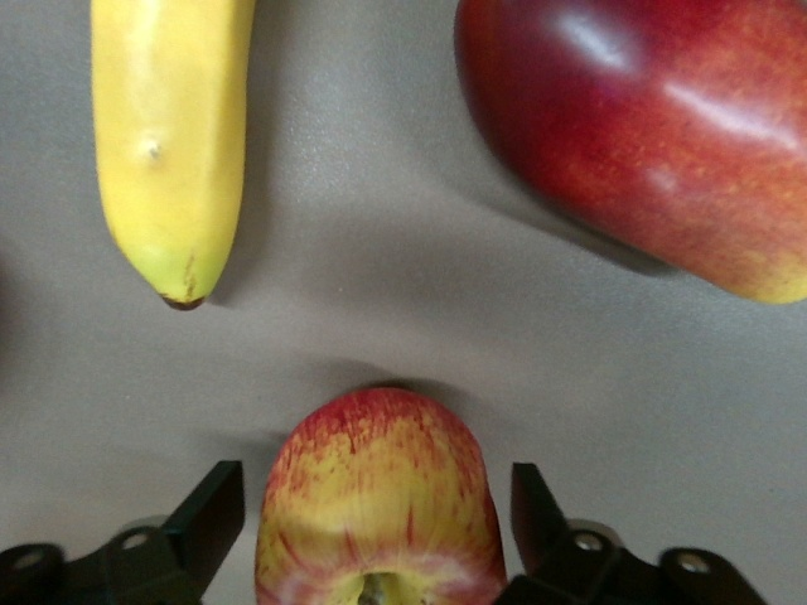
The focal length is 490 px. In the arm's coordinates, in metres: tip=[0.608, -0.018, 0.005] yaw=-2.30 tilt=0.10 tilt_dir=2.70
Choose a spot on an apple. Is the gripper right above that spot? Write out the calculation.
Apple: pixel (380, 511)
Where the gripper would land: (376, 492)
Offset right in the picture ≈ 0.003 m
Offset up in the picture ≈ 0.025 m (as if seen from straight overhead; perspective puts the point's pixel below the landing spot)
Picture right, in the arm's axes = (cos(yaw), sin(yaw)) = (cos(-2.30), sin(-2.30)) = (-0.666, -0.746)
Picture up, in the arm's axes = (-sin(yaw), cos(yaw)) = (0.746, -0.666)
Move = offset right × picture right + offset up × picture up = 0.003 × (-0.666, -0.746) + 0.025 × (0.746, -0.666) = (0.017, -0.019) m
New position = tip + move = (0.608, -0.018) + (0.017, -0.019) = (0.625, -0.037) m
Length of the move = √(0.017² + (-0.019)²) = 0.025 m
Lined up (within 0.02 m)? 0.025 ≥ 0.02, so no
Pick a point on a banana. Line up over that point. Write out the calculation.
Banana: pixel (169, 59)
Where the gripper would land: (376, 492)
Offset right in the picture ≈ -0.044 m
Offset up in the picture ≈ 0.127 m
Picture right, in the arm's axes = (cos(yaw), sin(yaw)) = (cos(-2.30), sin(-2.30)) = (-0.666, -0.746)
Picture up, in the arm's axes = (-sin(yaw), cos(yaw)) = (0.746, -0.666)
Move = offset right × picture right + offset up × picture up = -0.044 × (-0.666, -0.746) + 0.127 × (0.746, -0.666) = (0.124, -0.052) m
New position = tip + move = (0.608, -0.018) + (0.124, -0.052) = (0.732, -0.070) m
Length of the move = √(0.124² + (-0.052)²) = 0.134 m
Lined up already (within 0.02 m)? 0.134 ≥ 0.02, so no
